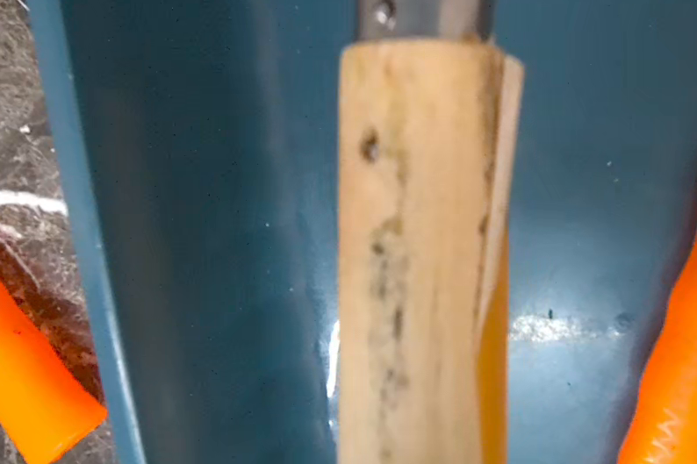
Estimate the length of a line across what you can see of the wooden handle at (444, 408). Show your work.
True size ≈ 2.1 cm
Opposite edges: (339, 405), (504, 411)
Size in pixels = √((504 − 339)² + (411 − 405)²) = 165 px
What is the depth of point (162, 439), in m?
0.139
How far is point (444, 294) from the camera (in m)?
0.068
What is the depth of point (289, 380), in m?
0.193
